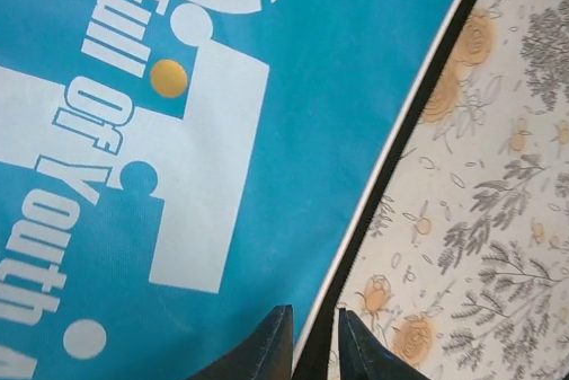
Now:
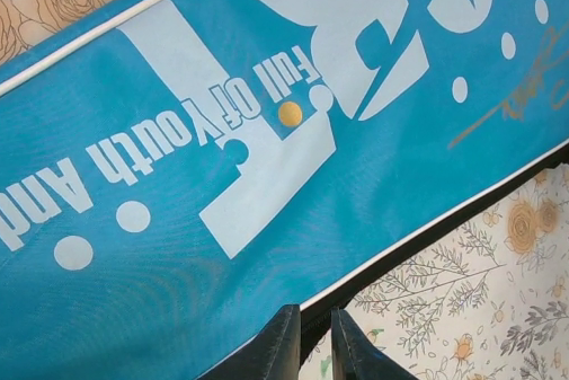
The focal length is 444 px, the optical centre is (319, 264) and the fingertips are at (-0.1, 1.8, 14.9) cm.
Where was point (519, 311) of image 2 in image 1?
[458, 203]
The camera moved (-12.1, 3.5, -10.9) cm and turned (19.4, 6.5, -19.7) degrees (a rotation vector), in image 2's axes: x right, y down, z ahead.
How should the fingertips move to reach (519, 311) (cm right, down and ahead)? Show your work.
Match in image 1: (458, 203)
Lens distortion: small
Corrected for the turn = (458, 203) rotated by (-19.4, -6.5, 19.7) degrees = (394, 394)
Parallax in x = 394 - 519 = -125 px
Pixels from centre = 394 - 319 = 75 px
Depth = (focal length × move right - pixels from centre × move ahead) / parallax = (444 × (-12.1) - 75 × (-10.9)) / (-125) = (-5372.4 - (-817.5)) / (-125) = -4554.9 / (-125) = 36.4 cm
Right of the camera ≈ 16.6 cm
Down from the camera ≈ 3.9 cm
Offset = (right, down, depth) - fingertips = (16.6, 3.9, 36.4) - (-0.1, 1.8, 14.9) = (16.7, 2.1, 21.5) cm
Would closing now pinch that exact spot? no
